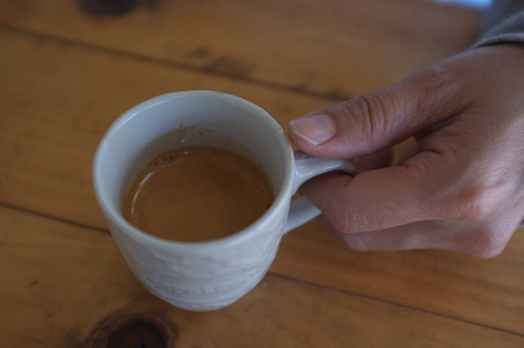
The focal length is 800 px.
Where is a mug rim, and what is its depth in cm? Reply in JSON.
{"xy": [187, 245], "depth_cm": 29.5}
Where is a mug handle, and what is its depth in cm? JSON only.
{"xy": [305, 174], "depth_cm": 33.3}
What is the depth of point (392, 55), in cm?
45.8
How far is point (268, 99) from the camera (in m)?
0.427
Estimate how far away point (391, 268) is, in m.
0.379
